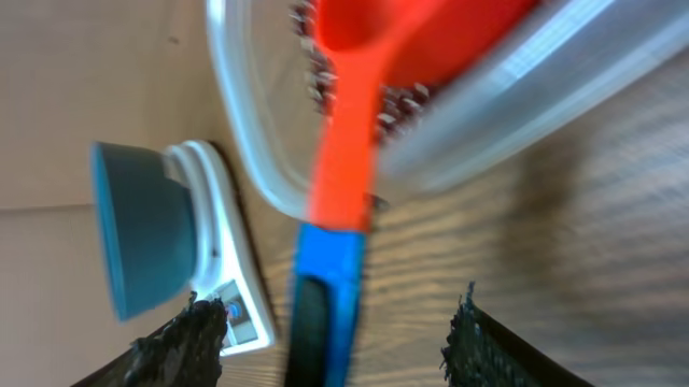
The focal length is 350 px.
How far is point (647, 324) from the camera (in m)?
0.102
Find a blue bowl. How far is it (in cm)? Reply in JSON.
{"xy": [144, 210], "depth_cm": 27.2}
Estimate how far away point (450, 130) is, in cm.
6.5
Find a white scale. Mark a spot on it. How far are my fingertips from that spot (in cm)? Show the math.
Where the fingertips would meet: pixel (340, 320), depth ≈ 9.5 cm
White scale: pixel (226, 278), depth ≈ 31.7 cm
Forward = object depth - fingertip depth = 31.7 - 9.5 = 22.2 cm
Right of the fingertips ≈ -10.4 cm
Down from the fingertips ≈ 4.5 cm
Total distance = sqrt(forward^2 + right^2 + down^2) = sqrt(22.2^2 + (-10.4)^2 + 4.5^2) = 24.9 cm
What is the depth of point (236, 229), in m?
0.307
